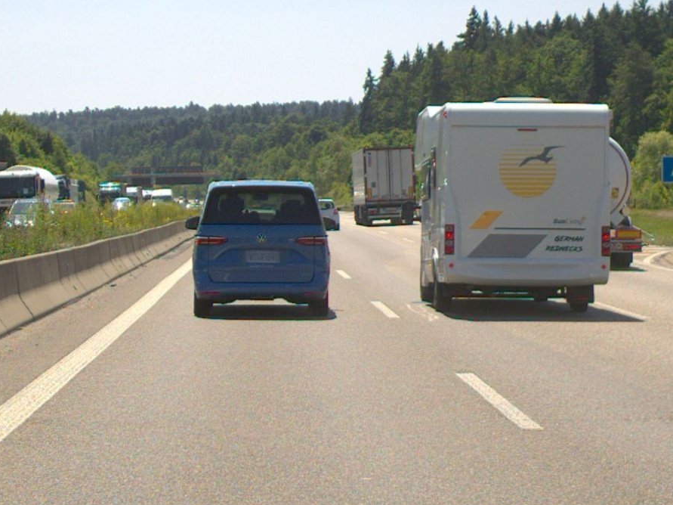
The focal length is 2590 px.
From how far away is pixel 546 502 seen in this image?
1332 centimetres

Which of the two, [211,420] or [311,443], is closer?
[311,443]

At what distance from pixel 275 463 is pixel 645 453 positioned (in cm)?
237

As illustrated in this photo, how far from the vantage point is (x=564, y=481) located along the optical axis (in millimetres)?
14423

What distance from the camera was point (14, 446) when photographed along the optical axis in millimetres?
16125

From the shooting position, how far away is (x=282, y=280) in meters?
33.8

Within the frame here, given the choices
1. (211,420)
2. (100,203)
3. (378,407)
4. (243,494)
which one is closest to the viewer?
(243,494)

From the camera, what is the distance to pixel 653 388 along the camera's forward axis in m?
21.8

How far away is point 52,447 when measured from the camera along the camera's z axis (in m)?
16.1

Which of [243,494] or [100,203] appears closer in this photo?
[243,494]

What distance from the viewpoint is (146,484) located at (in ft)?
46.0

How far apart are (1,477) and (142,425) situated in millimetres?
3335

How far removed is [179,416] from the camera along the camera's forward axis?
60.7 feet

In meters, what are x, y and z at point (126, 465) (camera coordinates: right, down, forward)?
(-1.23, 1.23, 15.07)

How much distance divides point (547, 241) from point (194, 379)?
12906mm

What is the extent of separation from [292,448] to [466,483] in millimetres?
2040

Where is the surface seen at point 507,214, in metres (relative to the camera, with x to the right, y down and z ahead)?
(2.27, -0.50, 34.47)

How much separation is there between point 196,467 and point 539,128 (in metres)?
20.1

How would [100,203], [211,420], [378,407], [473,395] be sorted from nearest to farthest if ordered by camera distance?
[211,420] < [378,407] < [473,395] < [100,203]

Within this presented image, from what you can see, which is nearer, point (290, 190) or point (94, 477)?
point (94, 477)

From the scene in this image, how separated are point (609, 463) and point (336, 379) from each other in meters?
7.28

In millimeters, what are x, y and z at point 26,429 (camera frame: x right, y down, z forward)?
(-2090, 1179, 17405)

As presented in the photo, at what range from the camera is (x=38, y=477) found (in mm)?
14462
